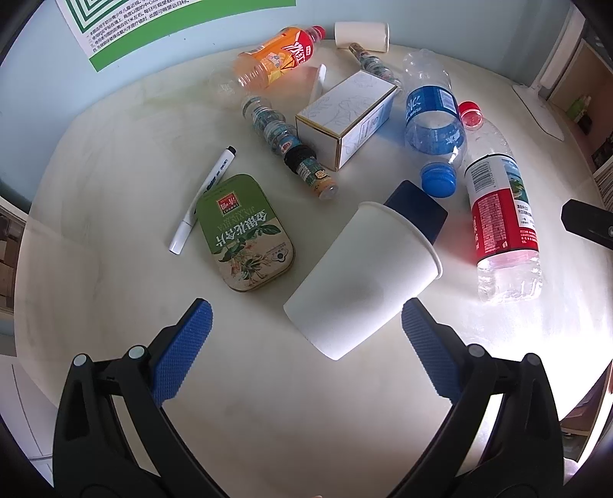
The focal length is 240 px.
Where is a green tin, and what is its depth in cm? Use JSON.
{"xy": [241, 234], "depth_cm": 17.4}
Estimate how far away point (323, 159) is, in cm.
20.5
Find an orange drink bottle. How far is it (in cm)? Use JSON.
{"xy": [280, 58], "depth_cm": 21.7}
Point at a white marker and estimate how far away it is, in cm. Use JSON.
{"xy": [186, 230], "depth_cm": 19.5}
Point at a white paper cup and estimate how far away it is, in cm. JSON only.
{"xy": [364, 280], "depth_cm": 13.0}
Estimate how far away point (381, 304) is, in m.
0.13
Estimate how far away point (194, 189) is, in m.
0.21
